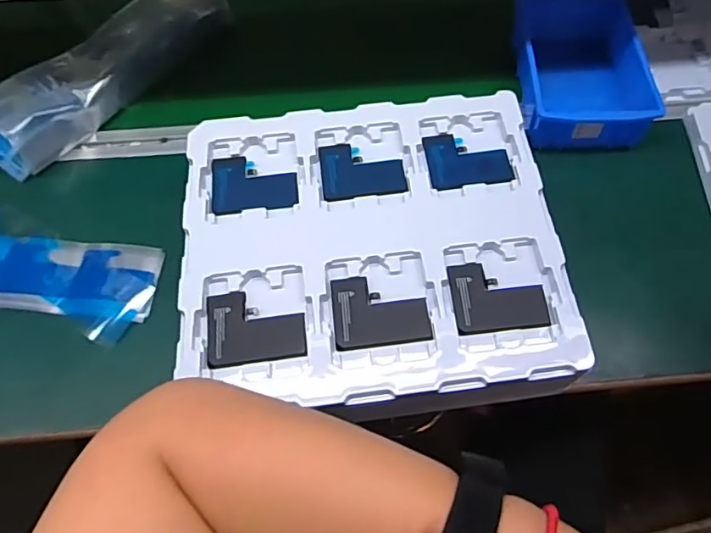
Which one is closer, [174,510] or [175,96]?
[174,510]

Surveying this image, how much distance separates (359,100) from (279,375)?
15.60 inches

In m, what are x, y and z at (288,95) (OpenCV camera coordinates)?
(-0.083, -0.217, 0.676)

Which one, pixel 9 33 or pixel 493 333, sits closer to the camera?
pixel 493 333

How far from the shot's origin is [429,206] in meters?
0.467

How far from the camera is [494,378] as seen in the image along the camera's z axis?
40.2 centimetres

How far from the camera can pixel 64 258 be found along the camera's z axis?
0.565 meters

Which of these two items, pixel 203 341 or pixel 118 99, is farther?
pixel 118 99

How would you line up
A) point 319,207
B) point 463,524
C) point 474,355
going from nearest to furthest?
point 463,524 < point 474,355 < point 319,207

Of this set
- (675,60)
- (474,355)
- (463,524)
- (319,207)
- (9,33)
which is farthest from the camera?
(9,33)

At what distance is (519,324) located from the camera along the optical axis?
42.2 cm

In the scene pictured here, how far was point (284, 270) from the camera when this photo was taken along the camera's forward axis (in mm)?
453

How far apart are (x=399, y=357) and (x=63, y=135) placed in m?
0.459

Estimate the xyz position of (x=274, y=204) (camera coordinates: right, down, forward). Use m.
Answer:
(-0.070, -0.056, 0.482)

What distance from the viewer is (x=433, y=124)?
1.663 ft

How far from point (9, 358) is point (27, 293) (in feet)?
0.201

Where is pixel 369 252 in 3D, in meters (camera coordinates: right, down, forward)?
(0.013, -0.013, 0.451)

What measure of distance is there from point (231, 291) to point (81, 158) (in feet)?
1.036

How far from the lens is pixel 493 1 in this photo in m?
0.620

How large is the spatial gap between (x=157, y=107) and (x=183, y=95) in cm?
3.4

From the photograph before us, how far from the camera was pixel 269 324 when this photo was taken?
44.0cm

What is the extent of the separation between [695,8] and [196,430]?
0.774 m

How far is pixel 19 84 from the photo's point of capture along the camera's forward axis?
0.615 meters
